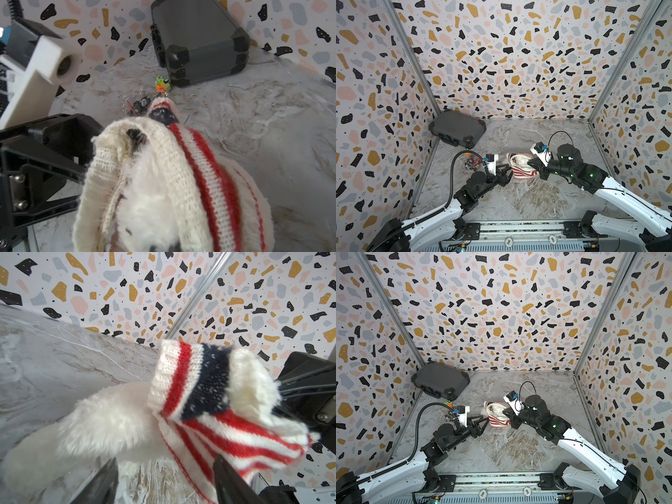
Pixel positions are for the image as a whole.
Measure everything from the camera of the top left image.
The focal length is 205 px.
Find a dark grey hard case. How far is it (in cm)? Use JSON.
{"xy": [200, 44], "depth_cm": 50.2}
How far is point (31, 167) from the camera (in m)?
0.152
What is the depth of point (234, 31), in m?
0.516
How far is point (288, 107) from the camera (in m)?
0.479
